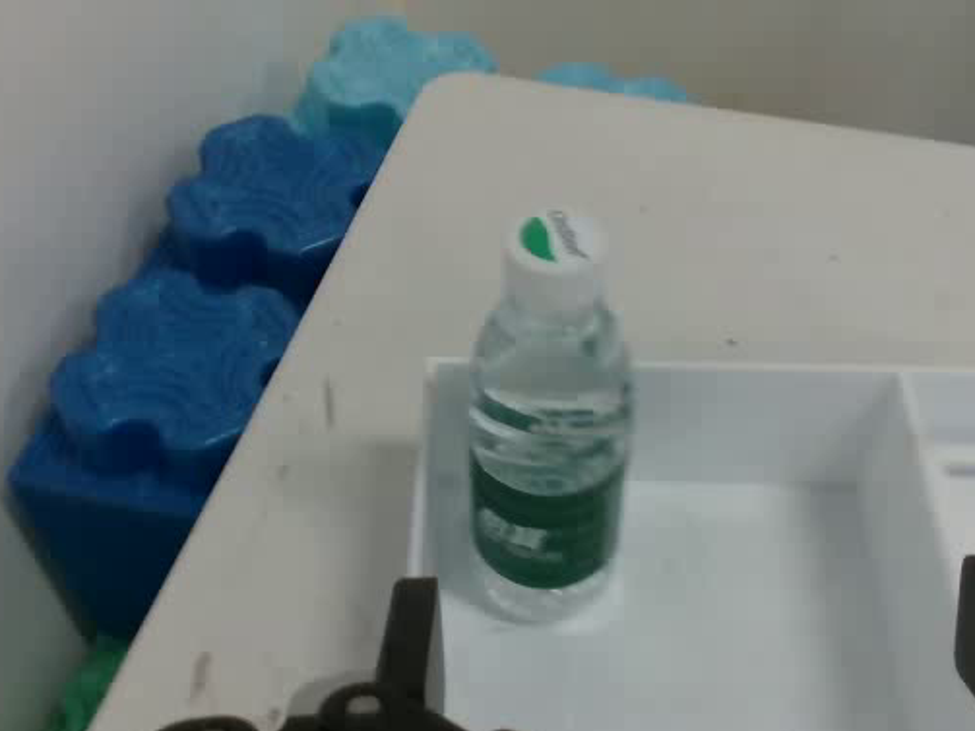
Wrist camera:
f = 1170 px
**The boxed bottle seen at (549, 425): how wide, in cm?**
5.8 centimetres

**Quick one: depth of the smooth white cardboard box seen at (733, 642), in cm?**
48.1 centimetres

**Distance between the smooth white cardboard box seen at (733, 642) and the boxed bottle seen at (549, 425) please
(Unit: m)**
0.145 metres

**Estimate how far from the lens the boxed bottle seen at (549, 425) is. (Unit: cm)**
39.5 centimetres

